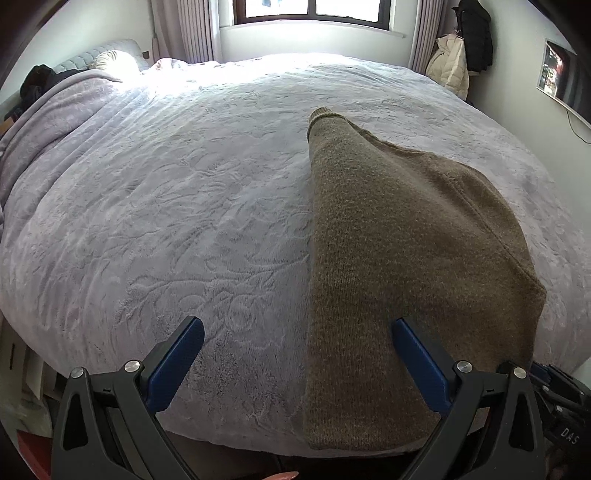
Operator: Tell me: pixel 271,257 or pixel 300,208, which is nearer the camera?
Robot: pixel 271,257
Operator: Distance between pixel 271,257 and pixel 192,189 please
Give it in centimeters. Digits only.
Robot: 15.2
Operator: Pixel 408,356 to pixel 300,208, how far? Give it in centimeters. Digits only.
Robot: 17.5
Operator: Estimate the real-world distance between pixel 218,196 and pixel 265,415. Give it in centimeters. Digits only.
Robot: 22.5
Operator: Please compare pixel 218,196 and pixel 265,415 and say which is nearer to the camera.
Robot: pixel 265,415
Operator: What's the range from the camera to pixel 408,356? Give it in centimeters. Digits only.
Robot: 9.1
